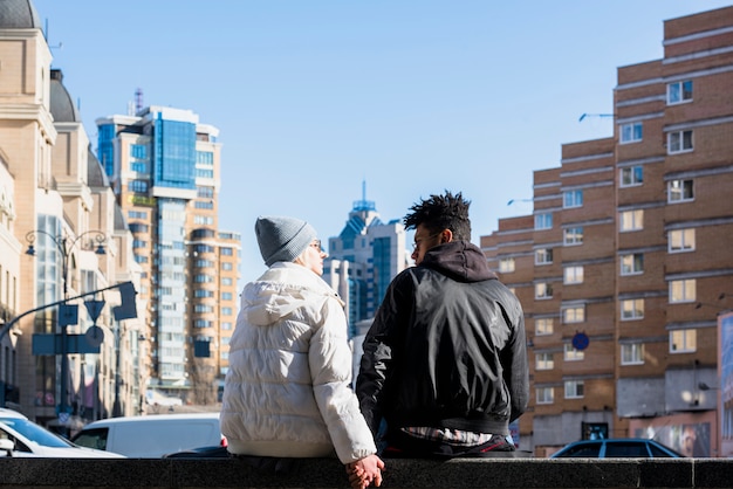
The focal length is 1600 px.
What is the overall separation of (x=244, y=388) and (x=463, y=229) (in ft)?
4.83

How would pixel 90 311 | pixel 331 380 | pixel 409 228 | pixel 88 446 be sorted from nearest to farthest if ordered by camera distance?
pixel 331 380 < pixel 409 228 < pixel 88 446 < pixel 90 311

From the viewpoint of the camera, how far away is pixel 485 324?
7359 mm

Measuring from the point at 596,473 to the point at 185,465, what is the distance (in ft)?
6.13

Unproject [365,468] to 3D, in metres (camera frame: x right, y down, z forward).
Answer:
(0.00, 0.95, 6.79)

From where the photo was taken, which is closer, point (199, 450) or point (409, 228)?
point (409, 228)

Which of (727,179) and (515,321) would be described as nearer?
(515,321)

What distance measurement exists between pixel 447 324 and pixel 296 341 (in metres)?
0.79

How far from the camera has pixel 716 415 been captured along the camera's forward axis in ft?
246

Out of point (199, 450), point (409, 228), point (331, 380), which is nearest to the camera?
point (331, 380)

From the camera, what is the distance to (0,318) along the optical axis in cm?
7256

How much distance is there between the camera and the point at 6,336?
247 ft

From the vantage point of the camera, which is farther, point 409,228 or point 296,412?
point 409,228

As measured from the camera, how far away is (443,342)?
727 centimetres

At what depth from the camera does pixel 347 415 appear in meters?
6.74

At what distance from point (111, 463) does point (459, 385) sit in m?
1.64

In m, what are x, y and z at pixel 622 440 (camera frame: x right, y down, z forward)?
(5.52, 4.23, 34.44)

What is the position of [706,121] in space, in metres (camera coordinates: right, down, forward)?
(16.67, -6.05, 78.25)

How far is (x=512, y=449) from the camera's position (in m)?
7.44

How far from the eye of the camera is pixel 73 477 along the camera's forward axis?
24.2 ft

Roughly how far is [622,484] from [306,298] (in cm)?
168

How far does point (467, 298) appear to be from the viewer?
24.3 ft

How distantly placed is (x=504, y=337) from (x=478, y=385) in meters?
0.31
